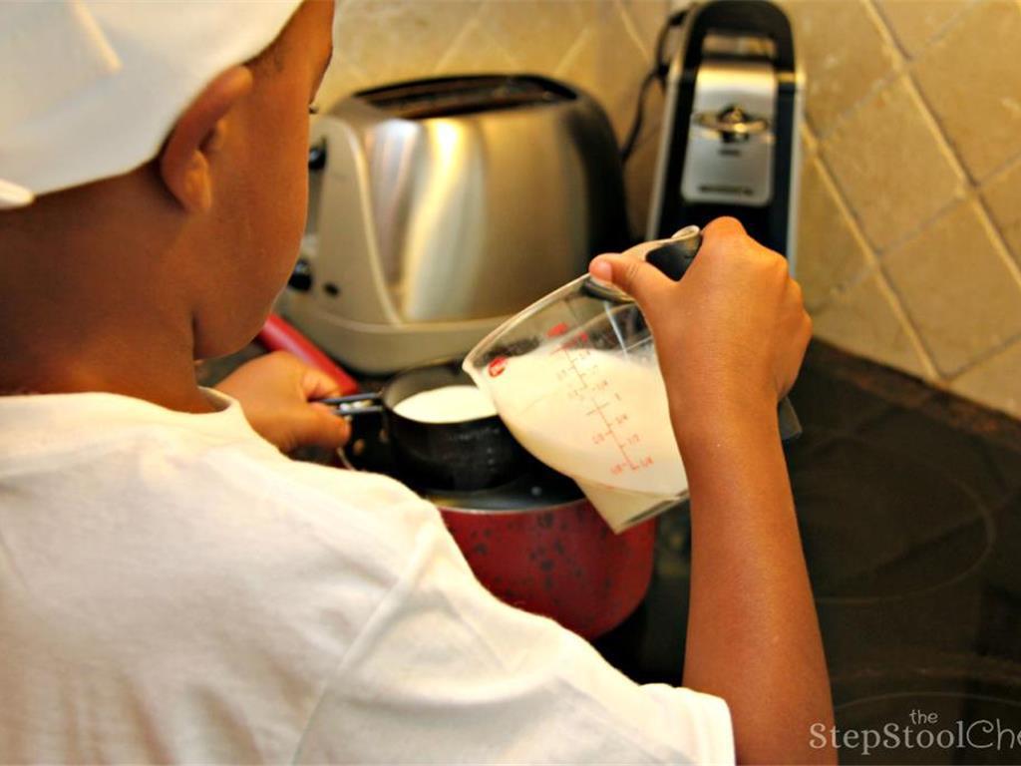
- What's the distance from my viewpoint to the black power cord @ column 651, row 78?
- Around 132.1 centimeters.
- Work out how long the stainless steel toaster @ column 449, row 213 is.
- Around 27.6 centimeters.
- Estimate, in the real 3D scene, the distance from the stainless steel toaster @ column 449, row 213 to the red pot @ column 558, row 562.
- Around 33.3 centimeters.
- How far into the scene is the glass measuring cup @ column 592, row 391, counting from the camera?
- Around 84.7 centimeters.
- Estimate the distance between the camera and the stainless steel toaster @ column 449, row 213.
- Around 113.5 centimeters.
